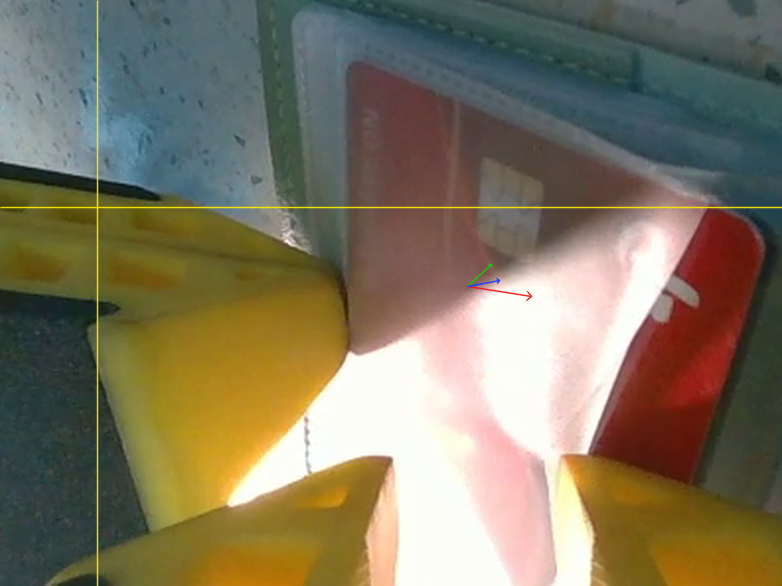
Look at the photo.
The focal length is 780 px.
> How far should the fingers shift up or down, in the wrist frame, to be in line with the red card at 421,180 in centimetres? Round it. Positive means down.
-3
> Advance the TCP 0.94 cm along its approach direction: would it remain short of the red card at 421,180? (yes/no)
Yes.
